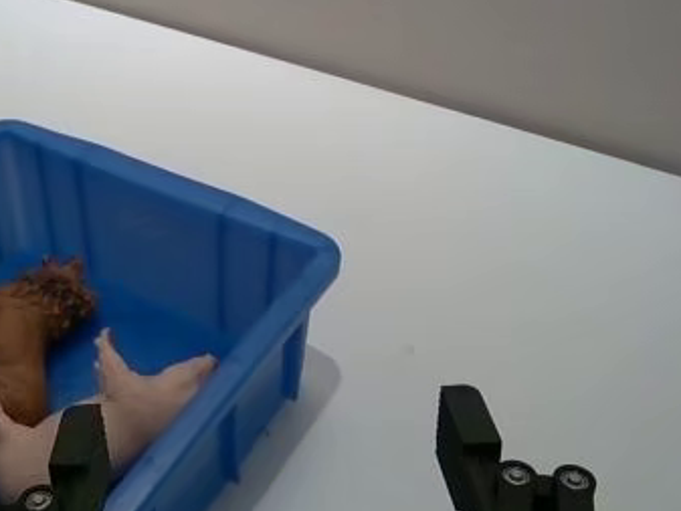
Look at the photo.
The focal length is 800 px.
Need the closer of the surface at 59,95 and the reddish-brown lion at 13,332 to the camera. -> The reddish-brown lion at 13,332
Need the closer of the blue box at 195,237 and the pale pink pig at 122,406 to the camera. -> The pale pink pig
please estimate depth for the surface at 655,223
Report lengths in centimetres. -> 46.4 cm
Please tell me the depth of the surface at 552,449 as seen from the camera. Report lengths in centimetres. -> 33.5 cm
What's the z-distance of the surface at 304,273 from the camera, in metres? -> 0.293 m
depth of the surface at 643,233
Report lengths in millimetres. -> 456 mm
